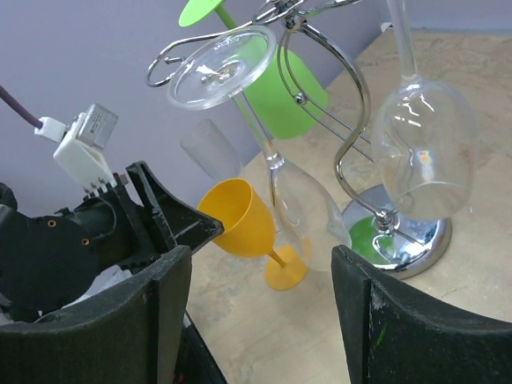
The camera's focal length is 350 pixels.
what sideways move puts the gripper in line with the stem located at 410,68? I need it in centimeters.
9.1 right
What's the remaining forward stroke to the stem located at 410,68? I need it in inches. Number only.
4.8
